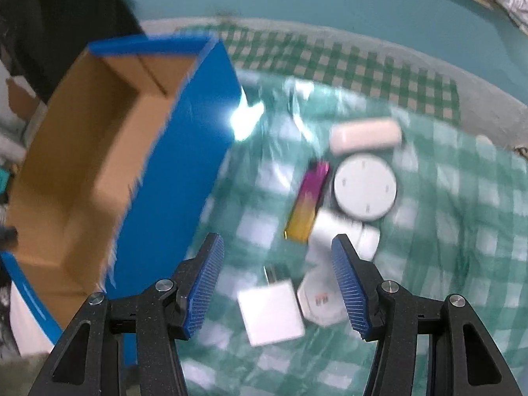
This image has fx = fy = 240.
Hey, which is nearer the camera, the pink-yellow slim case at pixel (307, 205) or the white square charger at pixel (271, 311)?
the white square charger
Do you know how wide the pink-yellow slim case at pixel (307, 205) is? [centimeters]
2 centimeters
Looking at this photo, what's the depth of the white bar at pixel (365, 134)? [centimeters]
21 centimeters
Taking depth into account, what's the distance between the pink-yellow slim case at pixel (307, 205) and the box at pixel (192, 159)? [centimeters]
11 centimeters
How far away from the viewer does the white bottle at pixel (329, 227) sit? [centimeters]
19 centimeters
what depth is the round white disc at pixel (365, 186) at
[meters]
0.20 meters
